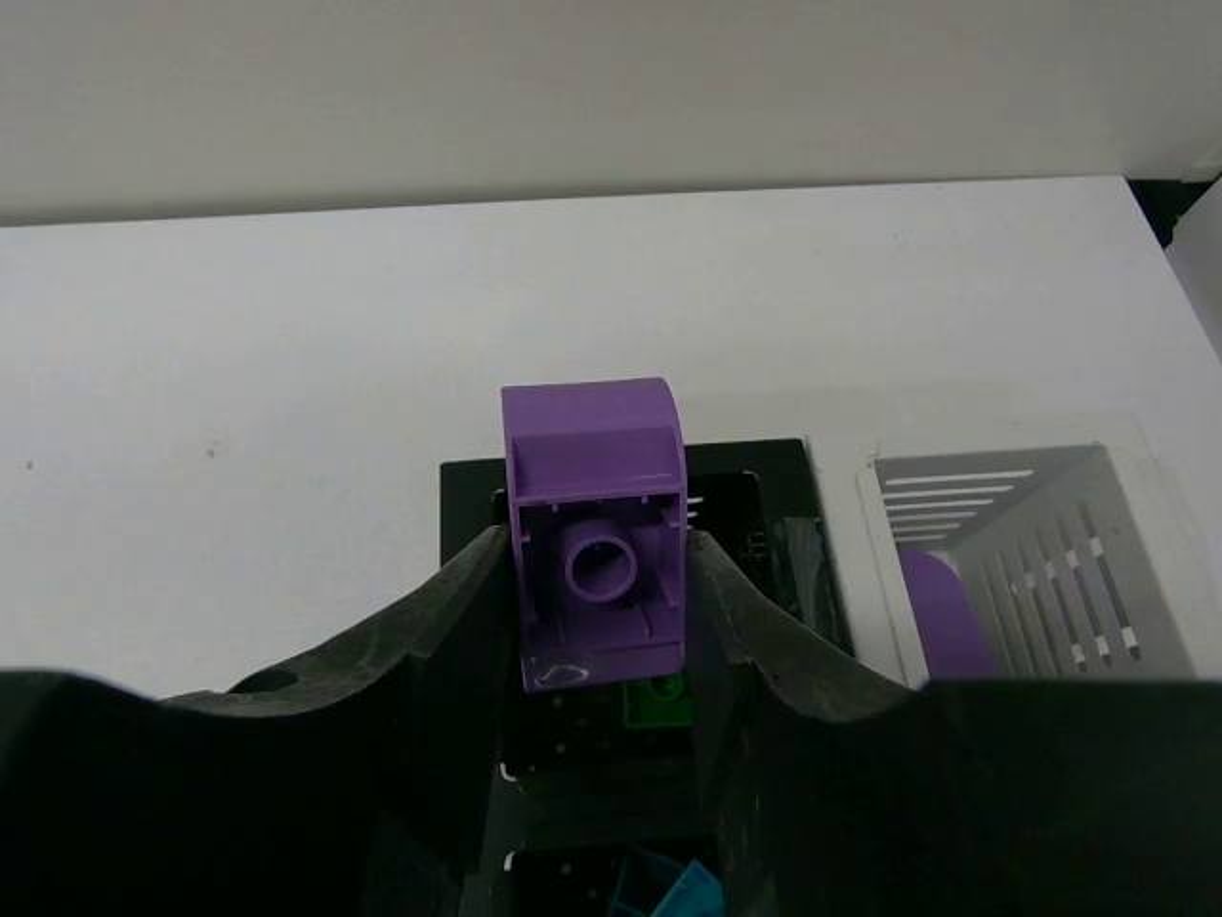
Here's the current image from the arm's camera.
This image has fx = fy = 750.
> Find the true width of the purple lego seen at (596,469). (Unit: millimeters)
The purple lego seen at (596,469): about 32 millimeters.
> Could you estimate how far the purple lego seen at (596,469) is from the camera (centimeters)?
Maybe 13.4 centimeters.
